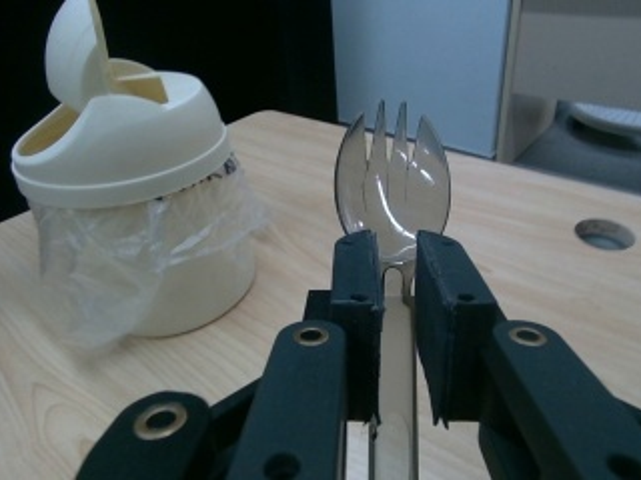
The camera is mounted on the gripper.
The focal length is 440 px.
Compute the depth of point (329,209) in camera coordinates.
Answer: Approx. 46.1cm.
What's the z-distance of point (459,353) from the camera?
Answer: Approx. 7.4cm.
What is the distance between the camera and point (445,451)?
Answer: Approx. 23.8cm.
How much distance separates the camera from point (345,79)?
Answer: Approx. 192.7cm.
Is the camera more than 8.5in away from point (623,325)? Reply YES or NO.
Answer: YES.
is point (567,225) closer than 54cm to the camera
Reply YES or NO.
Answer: YES.
